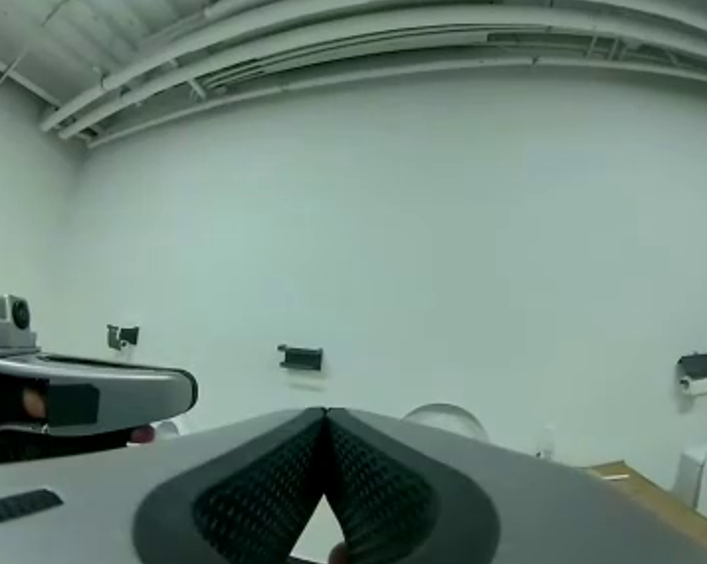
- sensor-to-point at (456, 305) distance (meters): 1.16
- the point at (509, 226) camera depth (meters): 1.16
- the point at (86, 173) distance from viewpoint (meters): 1.90
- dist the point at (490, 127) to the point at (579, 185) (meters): 0.48
